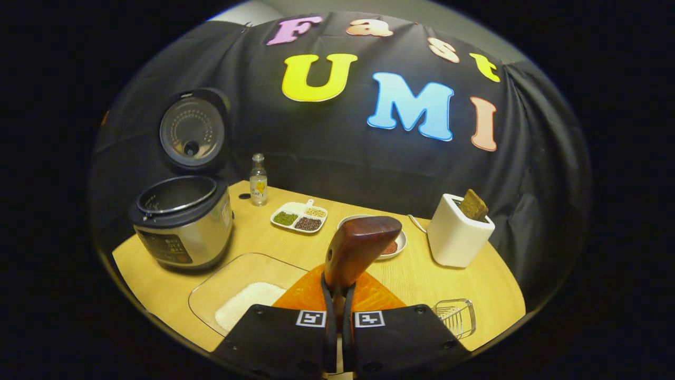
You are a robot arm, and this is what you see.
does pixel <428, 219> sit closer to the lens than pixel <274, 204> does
Nope

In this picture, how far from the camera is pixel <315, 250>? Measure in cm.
Roughly 38.3 centimeters

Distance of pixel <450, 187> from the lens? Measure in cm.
Roughly 62.6 centimeters

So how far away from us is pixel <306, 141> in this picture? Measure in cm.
Roughly 66.3 centimeters

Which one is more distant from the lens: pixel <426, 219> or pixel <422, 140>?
Pixel <426, 219>

